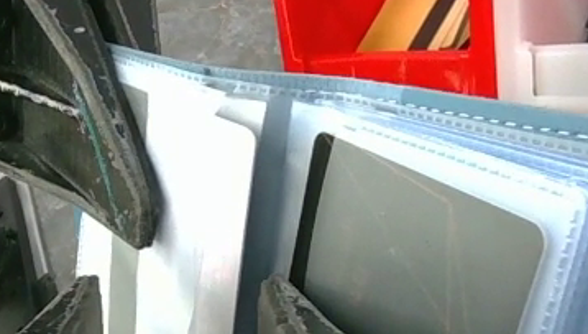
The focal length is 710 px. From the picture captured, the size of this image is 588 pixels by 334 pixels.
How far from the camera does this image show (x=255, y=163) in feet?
0.46

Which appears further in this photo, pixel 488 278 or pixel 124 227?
pixel 124 227

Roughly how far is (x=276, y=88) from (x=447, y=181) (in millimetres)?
40

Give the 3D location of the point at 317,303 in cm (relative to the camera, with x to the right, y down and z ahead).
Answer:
(0.4, 2.6, 13.6)

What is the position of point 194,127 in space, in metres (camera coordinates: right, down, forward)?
(-0.021, -0.008, 0.149)

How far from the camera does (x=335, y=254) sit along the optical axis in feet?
0.43

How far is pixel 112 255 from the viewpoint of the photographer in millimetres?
175

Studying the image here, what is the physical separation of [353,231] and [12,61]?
0.12m

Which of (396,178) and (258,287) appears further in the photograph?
(258,287)

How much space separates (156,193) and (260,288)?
0.04m

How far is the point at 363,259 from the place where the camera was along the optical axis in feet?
0.42

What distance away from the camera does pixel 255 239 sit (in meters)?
0.14

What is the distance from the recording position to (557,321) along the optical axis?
10.7cm

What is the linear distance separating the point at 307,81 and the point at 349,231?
29 millimetres

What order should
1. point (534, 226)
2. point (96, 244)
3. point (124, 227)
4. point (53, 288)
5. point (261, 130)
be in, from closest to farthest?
point (534, 226)
point (261, 130)
point (124, 227)
point (96, 244)
point (53, 288)

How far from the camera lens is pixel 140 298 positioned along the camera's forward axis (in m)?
0.17

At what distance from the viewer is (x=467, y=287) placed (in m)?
0.11

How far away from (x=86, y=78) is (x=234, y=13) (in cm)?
39.4

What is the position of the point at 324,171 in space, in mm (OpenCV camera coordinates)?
(5, 1, 133)

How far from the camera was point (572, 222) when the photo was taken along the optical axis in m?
0.10

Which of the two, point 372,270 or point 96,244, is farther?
point 96,244

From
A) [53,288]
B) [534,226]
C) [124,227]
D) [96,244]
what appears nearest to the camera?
[534,226]
